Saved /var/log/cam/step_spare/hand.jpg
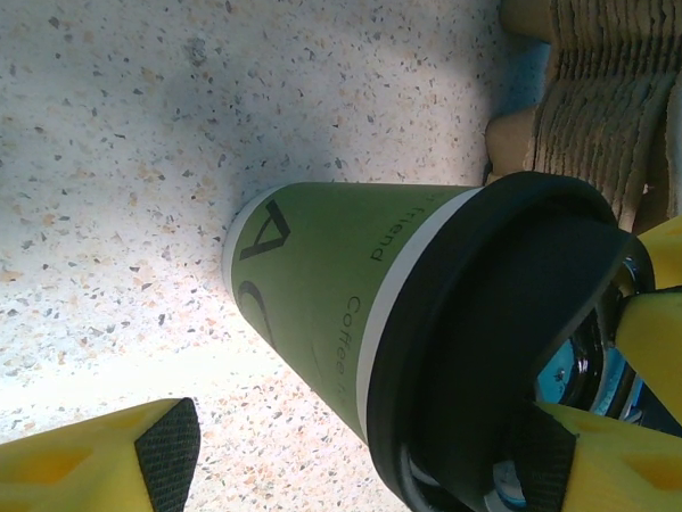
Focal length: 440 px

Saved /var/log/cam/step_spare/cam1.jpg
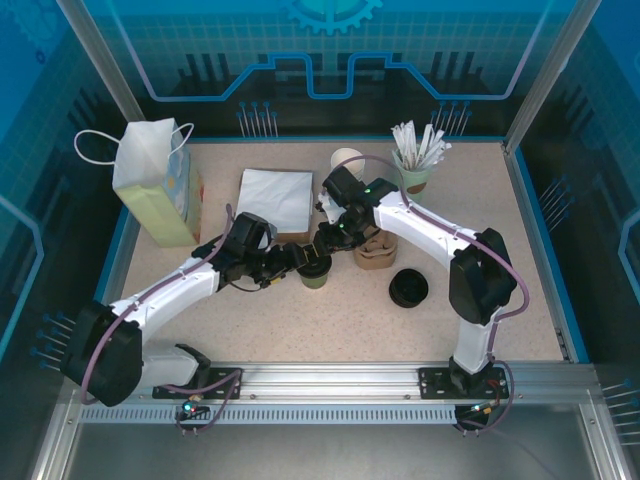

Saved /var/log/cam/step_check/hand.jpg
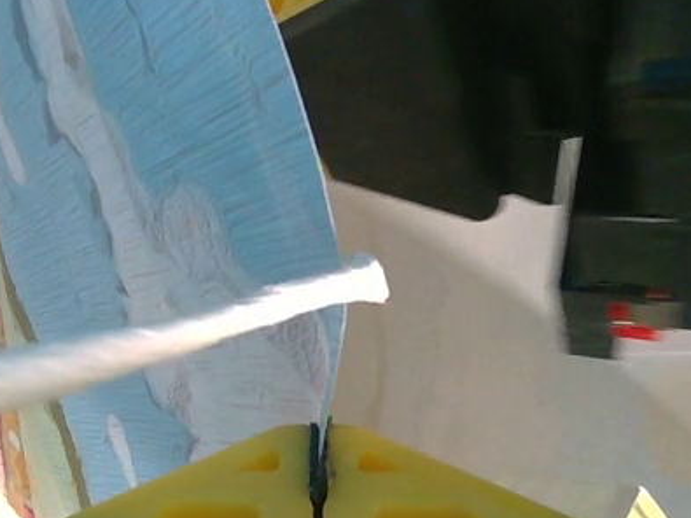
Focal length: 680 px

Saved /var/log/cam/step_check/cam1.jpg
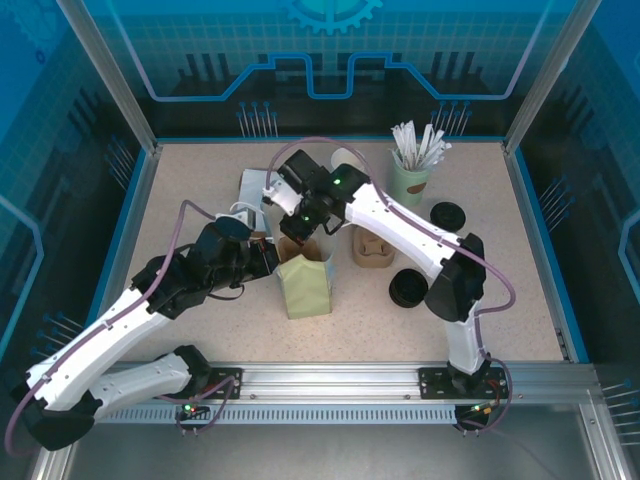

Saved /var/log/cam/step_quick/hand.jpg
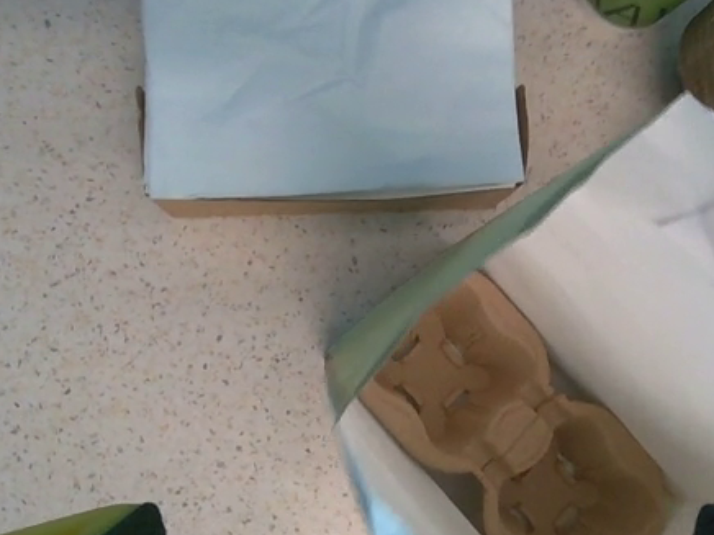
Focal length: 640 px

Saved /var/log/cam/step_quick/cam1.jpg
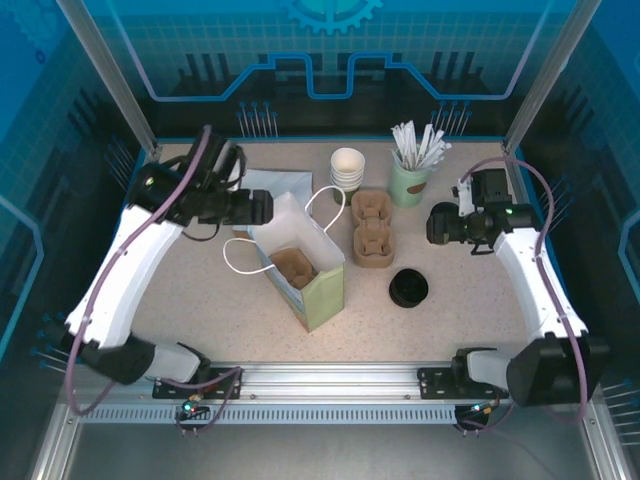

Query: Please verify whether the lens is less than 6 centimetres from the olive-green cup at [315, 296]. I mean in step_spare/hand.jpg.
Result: No
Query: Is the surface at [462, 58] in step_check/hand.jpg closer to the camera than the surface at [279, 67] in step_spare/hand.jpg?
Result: Yes
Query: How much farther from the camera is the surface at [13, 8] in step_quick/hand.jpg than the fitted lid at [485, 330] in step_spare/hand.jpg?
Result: 33.2 centimetres
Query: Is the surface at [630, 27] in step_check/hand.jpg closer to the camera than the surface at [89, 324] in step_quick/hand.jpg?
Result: Yes
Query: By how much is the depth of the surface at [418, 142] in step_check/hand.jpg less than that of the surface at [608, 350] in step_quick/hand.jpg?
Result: 18.4 centimetres
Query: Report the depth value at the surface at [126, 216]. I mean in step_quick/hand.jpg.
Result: 40.0 centimetres
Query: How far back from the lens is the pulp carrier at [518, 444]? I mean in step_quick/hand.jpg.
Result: 34.5 centimetres
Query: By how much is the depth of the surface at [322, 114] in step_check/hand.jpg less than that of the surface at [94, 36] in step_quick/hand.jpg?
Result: 28.8 centimetres
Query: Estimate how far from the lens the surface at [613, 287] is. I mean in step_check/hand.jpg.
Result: 10.0 centimetres
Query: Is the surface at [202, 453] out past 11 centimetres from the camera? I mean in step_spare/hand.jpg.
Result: Yes
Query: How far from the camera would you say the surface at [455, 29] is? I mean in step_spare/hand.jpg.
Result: 22.3 centimetres
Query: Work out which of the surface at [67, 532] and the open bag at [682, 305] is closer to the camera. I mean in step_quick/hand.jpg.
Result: The surface at [67, 532]
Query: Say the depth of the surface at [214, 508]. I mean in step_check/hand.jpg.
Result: 7.0 centimetres
